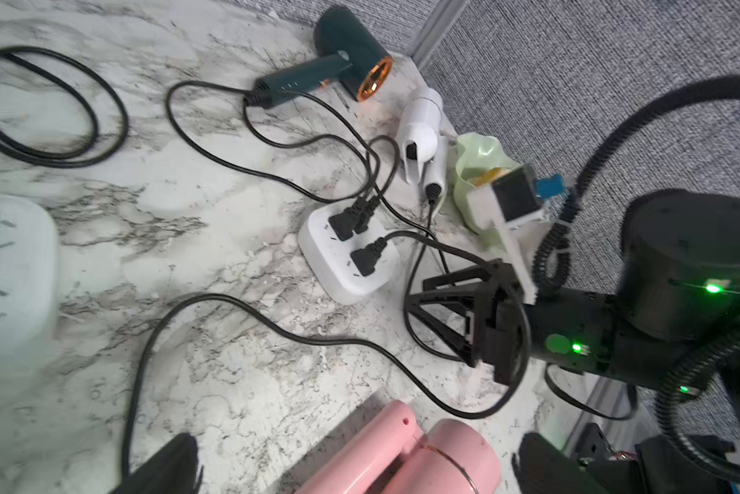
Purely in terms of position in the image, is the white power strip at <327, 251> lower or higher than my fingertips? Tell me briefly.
In the image, the white power strip at <327, 251> appears higher than the fingertips.
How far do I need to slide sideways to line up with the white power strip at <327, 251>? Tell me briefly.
Probably 23 mm left.
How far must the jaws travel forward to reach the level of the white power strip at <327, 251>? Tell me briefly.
Approximately 221 mm.
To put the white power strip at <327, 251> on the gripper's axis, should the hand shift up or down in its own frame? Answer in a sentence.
Go down.
